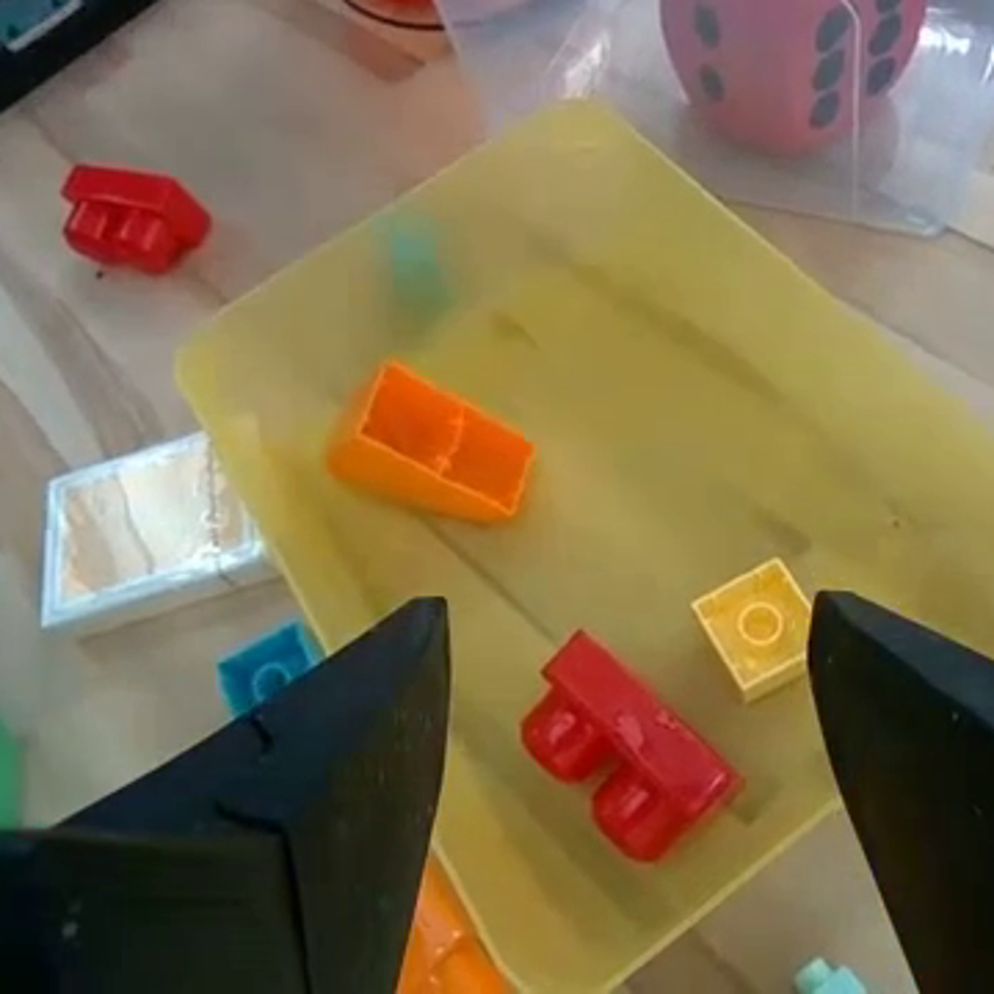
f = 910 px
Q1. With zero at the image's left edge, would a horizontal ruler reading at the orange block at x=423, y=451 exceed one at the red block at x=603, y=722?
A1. no

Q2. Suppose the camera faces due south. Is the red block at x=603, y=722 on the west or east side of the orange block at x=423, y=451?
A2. west

